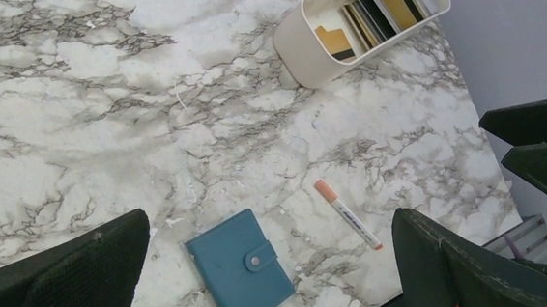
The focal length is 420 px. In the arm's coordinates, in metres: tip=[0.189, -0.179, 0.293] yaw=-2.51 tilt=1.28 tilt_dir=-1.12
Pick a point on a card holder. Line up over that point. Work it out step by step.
Card holder: at (245, 280)
Going straight down, the gripper lands at: (117, 281)
Offset right in the picture ≈ 0.120 m
Offset up in the picture ≈ 0.004 m
Picture right, in the arm's axes = (cos(yaw), sin(yaw)) = (cos(-2.51), sin(-2.51)) = (-0.807, -0.590)
Picture up, in the arm's axes = (-sin(yaw), cos(yaw)) = (0.590, -0.807)
Move = offset right × picture right + offset up × picture up = 0.120 × (-0.807, -0.590) + 0.004 × (0.590, -0.807) = (-0.094, -0.074) m
New position = tip + move = (0.189, -0.179) + (-0.094, -0.074) = (0.095, -0.253) m
Distance to move = √((-0.094)² + (-0.074)²) = 0.120 m
Lined up before moving (within 0.02 m)? 0.120 ≥ 0.02, so no
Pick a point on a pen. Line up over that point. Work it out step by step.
Pen: at (322, 188)
Going straight down, the gripper lands at: (117, 281)
Offset right in the picture ≈ 0.228 m
Offset up in the picture ≈ 0.122 m
Picture right, in the arm's axes = (cos(yaw), sin(yaw)) = (cos(-2.51), sin(-2.51)) = (-0.807, -0.590)
Picture up, in the arm's axes = (-sin(yaw), cos(yaw)) = (0.590, -0.807)
Move = offset right × picture right + offset up × picture up = 0.228 × (-0.807, -0.590) + 0.122 × (0.590, -0.807) = (-0.112, -0.233) m
New position = tip + move = (0.189, -0.179) + (-0.112, -0.233) = (0.077, -0.412) m
Distance to move = √((-0.112)² + (-0.233)²) = 0.259 m
Lined up before moving (within 0.02 m)? 0.259 ≥ 0.02, so no
